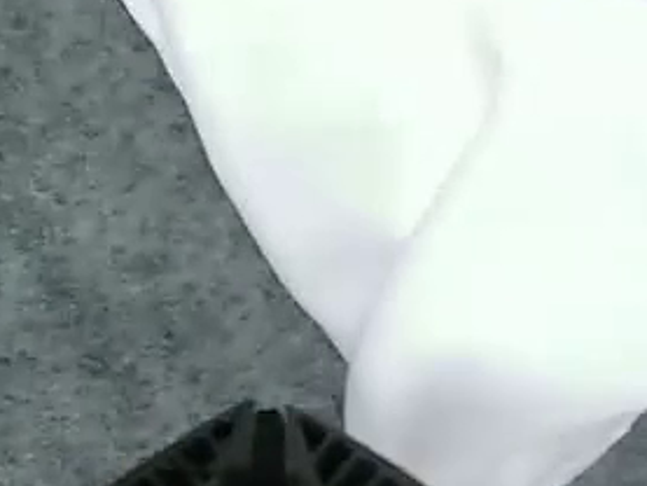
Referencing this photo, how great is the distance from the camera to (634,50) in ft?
0.55

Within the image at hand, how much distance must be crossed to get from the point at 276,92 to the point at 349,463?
0.07 meters

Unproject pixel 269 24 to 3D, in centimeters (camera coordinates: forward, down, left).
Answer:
(17.2, -3.5, 0.9)

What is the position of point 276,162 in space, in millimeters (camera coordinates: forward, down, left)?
(180, -14, 8)

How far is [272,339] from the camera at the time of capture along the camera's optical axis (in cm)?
19.8

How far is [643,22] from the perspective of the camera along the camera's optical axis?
0.548 ft

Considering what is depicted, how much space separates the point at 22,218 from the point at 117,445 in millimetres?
51

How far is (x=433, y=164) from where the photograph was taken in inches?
6.98

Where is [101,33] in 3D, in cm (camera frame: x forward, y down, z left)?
(17.6, -3.4, 3.6)

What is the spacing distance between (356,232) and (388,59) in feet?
0.10

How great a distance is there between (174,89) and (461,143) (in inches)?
1.91

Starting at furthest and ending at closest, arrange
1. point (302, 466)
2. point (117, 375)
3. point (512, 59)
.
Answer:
point (117, 375)
point (512, 59)
point (302, 466)

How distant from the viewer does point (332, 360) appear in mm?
199

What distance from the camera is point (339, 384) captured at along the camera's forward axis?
0.659 feet

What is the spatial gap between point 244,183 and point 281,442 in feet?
0.21

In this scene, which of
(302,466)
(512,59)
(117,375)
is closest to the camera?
(302,466)

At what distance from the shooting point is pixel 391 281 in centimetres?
18.0

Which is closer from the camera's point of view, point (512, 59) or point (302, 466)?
point (302, 466)

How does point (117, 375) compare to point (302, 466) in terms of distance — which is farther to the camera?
point (117, 375)

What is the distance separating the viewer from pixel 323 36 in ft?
0.56

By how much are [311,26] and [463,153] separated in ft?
0.10

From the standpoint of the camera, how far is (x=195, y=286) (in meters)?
0.19
